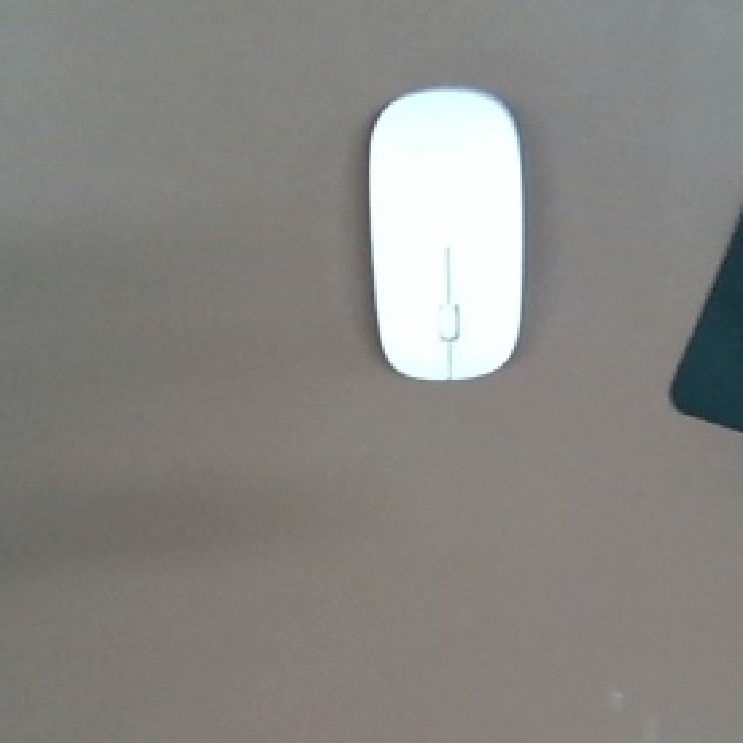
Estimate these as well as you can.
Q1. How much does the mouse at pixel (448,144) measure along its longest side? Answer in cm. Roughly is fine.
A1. 11 cm

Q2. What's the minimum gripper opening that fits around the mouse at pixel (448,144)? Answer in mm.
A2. 59 mm

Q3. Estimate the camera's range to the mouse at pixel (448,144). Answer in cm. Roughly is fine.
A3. 40 cm

